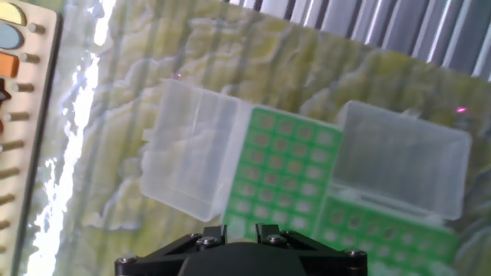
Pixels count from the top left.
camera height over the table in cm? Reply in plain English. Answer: The camera is at 44.7 cm.
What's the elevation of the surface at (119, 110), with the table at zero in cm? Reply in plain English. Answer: It's 0.0 cm up.
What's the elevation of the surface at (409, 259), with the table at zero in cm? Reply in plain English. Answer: It's 13.4 cm up.
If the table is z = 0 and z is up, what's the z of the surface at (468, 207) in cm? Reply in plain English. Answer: It's 0.0 cm up.
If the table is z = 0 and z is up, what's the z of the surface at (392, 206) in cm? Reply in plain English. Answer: It's 12.4 cm up.
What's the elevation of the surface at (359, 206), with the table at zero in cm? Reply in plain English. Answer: Its height is 13.1 cm.
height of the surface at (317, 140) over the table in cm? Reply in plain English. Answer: It's 13.4 cm up.
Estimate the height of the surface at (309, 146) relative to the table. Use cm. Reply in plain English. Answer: It's 13.4 cm up.
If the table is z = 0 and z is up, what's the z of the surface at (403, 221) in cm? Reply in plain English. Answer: Its height is 13.2 cm.
